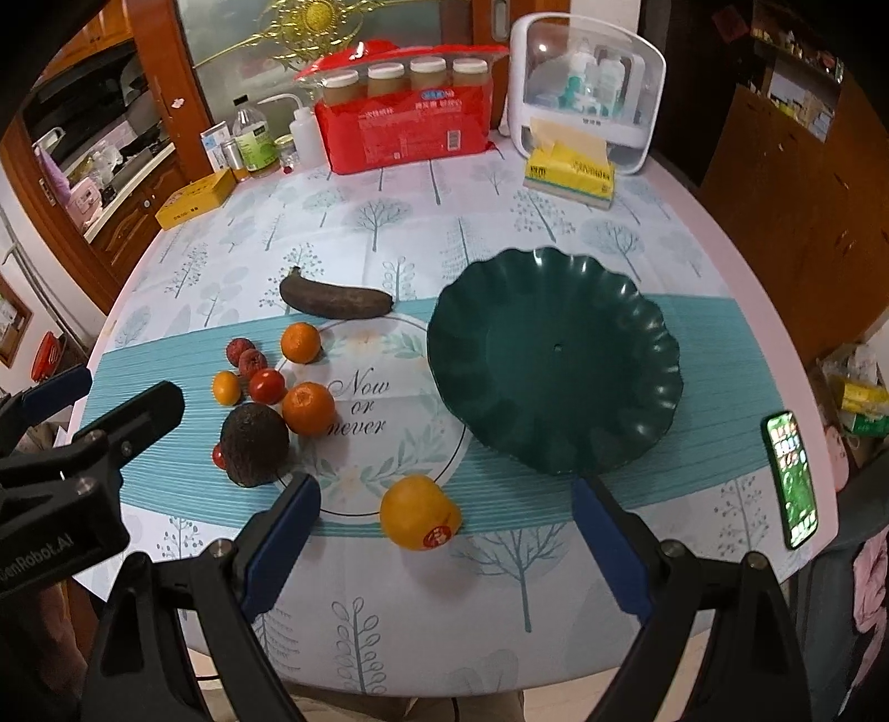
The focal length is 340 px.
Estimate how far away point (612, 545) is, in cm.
8.0
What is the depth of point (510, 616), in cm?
20.2
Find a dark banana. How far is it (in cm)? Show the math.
Position in the image: (336, 300)
Edge pixels: (329, 319), (339, 285)
Size in the image = √((339 - 329)² + (319 - 285)²) = 35 px
Actual size ≈ 3.5 cm
Distance from the camera = focal length · actual size / size in the image = 340 · 3.5 / 35 = 34.0 cm
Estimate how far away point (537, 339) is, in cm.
30.4
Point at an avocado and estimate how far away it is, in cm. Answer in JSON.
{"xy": [254, 445], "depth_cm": 22.2}
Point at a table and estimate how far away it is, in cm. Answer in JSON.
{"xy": [695, 266], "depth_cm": 36.2}
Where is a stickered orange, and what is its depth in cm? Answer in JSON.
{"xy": [419, 514], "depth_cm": 19.9}
